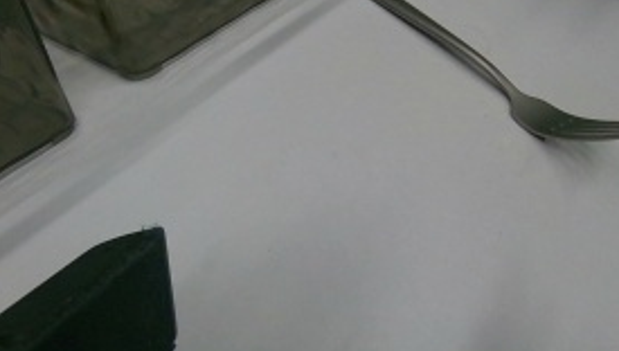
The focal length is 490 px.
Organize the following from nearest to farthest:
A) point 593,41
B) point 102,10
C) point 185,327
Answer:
point 185,327 → point 102,10 → point 593,41

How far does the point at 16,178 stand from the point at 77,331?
0.499 feet

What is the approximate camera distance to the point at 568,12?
11.00 inches

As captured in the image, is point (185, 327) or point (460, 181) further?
point (460, 181)

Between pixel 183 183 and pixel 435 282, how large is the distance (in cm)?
10.0

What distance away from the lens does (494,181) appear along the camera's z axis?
0.189 m

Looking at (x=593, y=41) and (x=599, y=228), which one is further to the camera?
(x=593, y=41)

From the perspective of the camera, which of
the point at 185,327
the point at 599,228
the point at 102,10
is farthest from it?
the point at 102,10

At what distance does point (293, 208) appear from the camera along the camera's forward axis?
0.596ft

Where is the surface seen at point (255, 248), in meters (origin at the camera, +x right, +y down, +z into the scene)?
(-0.018, 0.025, 0.170)

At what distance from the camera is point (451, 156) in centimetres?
19.9

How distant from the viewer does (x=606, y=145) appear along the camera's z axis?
203 mm

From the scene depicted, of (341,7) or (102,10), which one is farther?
(341,7)

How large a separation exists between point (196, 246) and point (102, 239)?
3.1 centimetres

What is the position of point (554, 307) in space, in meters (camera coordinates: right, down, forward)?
(0.081, 0.043, 0.151)

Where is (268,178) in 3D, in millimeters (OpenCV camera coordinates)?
(-15, 2, 192)

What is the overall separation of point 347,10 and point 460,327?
19.1cm

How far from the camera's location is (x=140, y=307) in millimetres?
77

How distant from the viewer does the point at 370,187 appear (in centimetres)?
18.8

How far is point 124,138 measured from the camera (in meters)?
0.208

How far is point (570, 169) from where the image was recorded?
0.193m

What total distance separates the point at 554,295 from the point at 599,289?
0.017 metres

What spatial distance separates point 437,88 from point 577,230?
0.305ft
